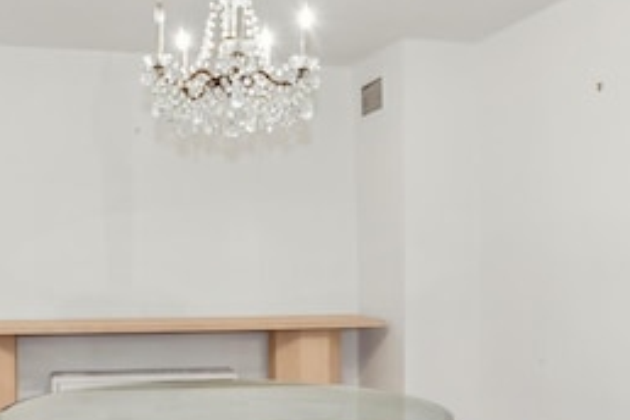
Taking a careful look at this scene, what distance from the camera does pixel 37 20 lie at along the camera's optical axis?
4.00 m

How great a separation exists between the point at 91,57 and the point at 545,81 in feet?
8.11

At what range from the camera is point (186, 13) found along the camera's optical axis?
3.84m

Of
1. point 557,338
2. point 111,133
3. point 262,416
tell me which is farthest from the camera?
point 111,133

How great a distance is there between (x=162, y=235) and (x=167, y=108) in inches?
80.7

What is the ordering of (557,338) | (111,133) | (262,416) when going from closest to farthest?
(262,416)
(557,338)
(111,133)

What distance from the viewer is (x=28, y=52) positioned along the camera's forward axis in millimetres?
4491

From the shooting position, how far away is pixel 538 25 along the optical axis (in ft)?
13.3

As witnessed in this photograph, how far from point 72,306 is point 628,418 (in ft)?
9.54

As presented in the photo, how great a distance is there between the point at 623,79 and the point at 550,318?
114 centimetres

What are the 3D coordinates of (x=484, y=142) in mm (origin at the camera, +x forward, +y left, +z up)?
(4487, -907, 351)

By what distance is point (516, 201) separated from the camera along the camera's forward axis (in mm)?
4182

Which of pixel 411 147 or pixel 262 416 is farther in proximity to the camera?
pixel 411 147

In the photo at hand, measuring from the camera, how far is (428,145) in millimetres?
4473

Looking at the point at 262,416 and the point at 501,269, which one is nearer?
the point at 262,416

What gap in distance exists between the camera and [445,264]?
14.6ft

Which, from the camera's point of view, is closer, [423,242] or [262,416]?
[262,416]

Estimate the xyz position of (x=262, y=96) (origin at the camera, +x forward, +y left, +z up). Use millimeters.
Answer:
(2607, 174, 358)

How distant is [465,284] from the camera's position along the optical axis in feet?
14.7

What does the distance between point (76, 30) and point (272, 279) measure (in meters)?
1.81

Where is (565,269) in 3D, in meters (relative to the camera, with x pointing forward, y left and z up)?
(3.81, -1.15, -0.29)

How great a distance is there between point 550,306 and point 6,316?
9.45 ft

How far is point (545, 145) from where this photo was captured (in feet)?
13.0
